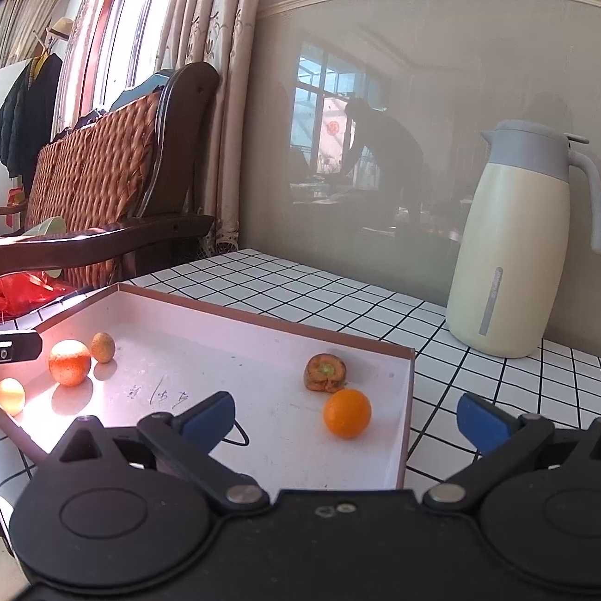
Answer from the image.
How wide is the orange at 346,414 from the gripper's point of view? Tell me briefly.
=> 33 millimetres or so.
The brownish carrot chunk at 326,370 less wide than 70 millimetres?
=> yes
Let me check the distance from the brownish carrot chunk at 326,370 to the tray at 182,351. Tell me briefly.
=> Looks like 146 millimetres.
What depth would a depth sensor at the camera report for the brownish carrot chunk at 326,370? Tell me briefly.
=> Approximately 279 millimetres.
